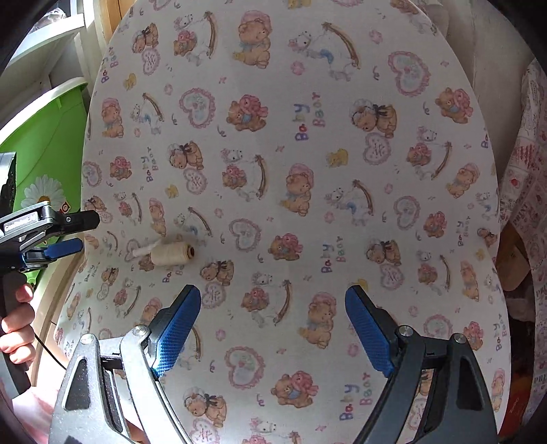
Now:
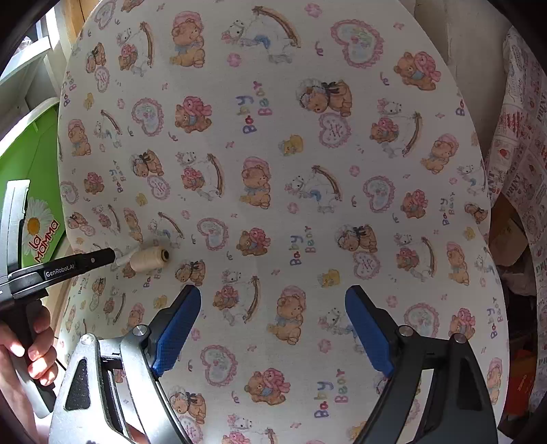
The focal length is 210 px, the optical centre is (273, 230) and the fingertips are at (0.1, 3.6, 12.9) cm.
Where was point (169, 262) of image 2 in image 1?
[194, 259]
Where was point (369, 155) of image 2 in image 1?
[403, 176]
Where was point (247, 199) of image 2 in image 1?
[286, 204]
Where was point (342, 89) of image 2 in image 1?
[389, 113]
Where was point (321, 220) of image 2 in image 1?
[353, 232]
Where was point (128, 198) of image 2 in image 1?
[157, 189]
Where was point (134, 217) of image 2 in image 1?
[160, 209]
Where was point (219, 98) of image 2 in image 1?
[278, 102]
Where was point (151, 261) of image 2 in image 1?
[174, 256]
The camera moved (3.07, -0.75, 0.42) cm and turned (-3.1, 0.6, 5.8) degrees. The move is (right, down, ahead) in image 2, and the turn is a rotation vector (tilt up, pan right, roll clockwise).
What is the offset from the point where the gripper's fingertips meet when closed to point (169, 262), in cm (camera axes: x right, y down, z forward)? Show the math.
Same point in image 1: (194, 259)
Lens distortion: too large to triangulate
Depth ≈ 21.6 cm
Right of the camera ≈ -11.8 cm
Down from the camera ≈ 3.7 cm
From the fingertips = (right, down, depth) - fingertips = (-11.8, 3.7, 21.6) - (0.1, 3.6, 12.9) = (-11.9, 0.1, 8.7) cm
Is that point where the fingertips would close? no
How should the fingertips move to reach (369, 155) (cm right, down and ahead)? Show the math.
Same point in image 1: (403, 176)
Lens distortion: too large to triangulate
Depth ≈ 15.3 cm
Right of the camera ≈ 7.9 cm
Down from the camera ≈ -6.2 cm
From the fingertips = (right, down, depth) - fingertips = (7.9, -6.2, 15.3) - (0.1, 3.6, 12.9) = (7.8, -9.8, 2.4) cm
Is that point where the fingertips would close? no
